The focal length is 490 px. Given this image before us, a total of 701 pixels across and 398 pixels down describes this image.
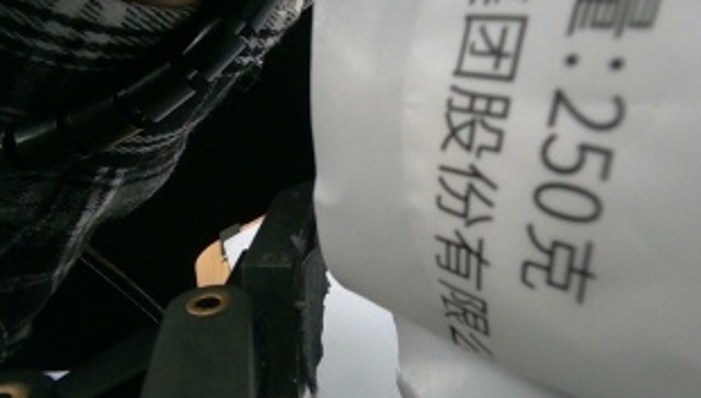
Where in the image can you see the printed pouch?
(593, 182)

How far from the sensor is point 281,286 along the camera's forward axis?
86 mm

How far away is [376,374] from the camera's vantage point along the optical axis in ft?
0.792

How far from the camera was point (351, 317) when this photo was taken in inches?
11.04

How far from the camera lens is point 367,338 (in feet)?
0.863
